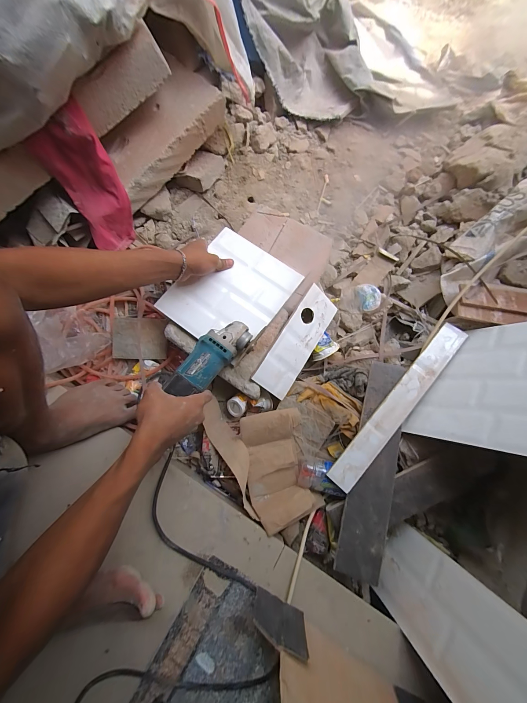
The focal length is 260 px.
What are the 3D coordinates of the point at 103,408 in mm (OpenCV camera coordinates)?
(-320, 115, 526)

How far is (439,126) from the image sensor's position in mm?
791

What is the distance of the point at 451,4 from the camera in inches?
47.07

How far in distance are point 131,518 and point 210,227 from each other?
2.250ft

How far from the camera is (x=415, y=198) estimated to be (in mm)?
709

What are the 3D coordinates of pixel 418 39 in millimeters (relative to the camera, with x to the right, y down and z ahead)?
(645, -1299, 1093)

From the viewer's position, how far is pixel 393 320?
0.631m

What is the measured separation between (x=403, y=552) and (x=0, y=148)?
104.6cm

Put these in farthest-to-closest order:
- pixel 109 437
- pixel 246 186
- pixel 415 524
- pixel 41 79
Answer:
pixel 246 186 > pixel 109 437 > pixel 415 524 > pixel 41 79

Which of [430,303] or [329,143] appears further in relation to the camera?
[329,143]

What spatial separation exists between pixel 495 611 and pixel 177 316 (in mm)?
668

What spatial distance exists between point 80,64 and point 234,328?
0.467m

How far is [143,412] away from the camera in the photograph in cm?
39.3

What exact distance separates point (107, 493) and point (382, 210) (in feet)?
2.870

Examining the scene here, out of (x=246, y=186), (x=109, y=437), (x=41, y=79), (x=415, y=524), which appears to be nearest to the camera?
(x=41, y=79)

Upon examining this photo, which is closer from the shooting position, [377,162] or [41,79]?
[41,79]

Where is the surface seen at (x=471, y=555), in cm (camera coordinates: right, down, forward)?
(35.6, 34.9, 44.9)

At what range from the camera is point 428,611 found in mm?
396

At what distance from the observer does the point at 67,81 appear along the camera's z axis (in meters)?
0.410

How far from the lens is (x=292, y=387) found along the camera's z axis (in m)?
0.590

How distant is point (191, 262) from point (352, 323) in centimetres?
39.3

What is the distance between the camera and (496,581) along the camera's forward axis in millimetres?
395

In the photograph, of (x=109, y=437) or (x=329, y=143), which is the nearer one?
(x=109, y=437)
